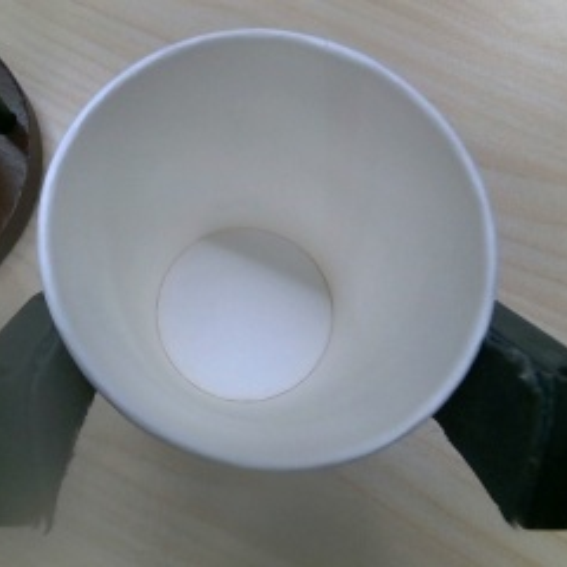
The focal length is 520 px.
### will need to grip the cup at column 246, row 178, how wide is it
2.4 in

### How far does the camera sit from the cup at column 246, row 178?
4.1 in

